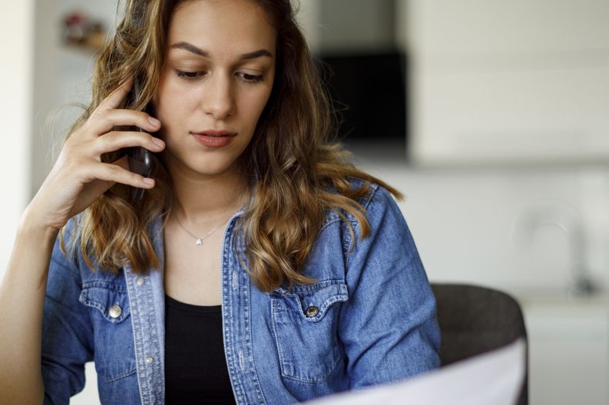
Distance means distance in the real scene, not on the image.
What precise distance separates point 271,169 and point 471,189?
2.75 m

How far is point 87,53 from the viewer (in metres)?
3.28

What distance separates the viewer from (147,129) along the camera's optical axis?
4.30ft

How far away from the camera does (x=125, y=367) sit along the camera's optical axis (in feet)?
4.39

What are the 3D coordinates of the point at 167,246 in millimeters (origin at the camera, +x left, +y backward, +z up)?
(229, -1448, -74)

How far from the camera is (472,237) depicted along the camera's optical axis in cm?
409

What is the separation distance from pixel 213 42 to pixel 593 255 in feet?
10.1

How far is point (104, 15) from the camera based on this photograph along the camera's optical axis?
4.33 metres

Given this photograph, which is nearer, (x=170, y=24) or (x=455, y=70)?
(x=170, y=24)

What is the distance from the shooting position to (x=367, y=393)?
25.4 inches

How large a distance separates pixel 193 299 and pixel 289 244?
187 mm

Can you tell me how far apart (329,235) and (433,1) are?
2.69 meters

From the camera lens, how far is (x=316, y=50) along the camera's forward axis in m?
4.12

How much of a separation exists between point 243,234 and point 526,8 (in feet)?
8.95

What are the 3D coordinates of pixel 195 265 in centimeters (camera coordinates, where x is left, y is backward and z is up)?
(18, -142, -10)

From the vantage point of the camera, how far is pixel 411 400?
655 mm

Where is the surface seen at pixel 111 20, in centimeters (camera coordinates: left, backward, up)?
(95, -433, 90)

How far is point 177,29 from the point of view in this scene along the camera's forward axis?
134 centimetres

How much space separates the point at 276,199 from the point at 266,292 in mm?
167

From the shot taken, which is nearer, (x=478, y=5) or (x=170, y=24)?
(x=170, y=24)

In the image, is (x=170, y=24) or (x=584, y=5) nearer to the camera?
(x=170, y=24)
